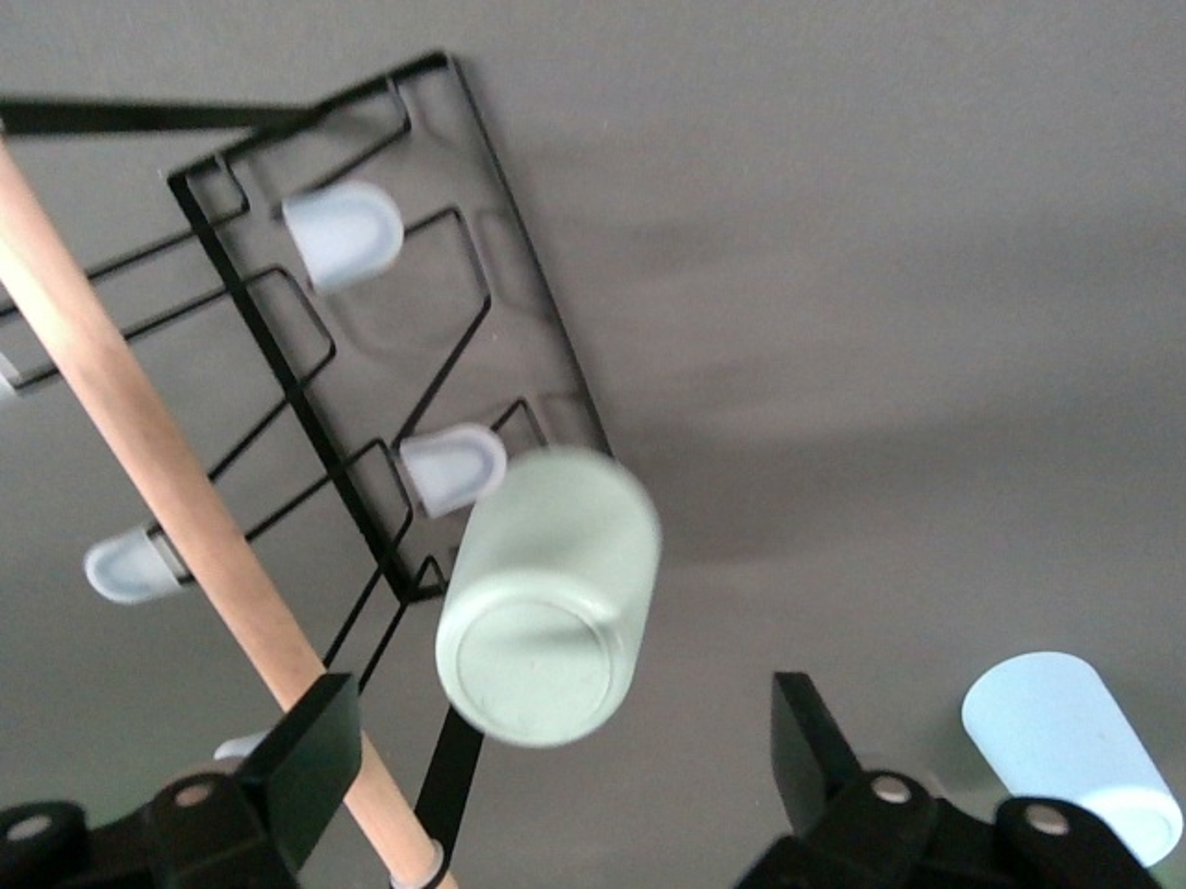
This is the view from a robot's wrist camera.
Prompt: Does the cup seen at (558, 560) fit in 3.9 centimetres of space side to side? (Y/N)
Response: N.

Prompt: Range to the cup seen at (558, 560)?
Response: About 22.9 centimetres.

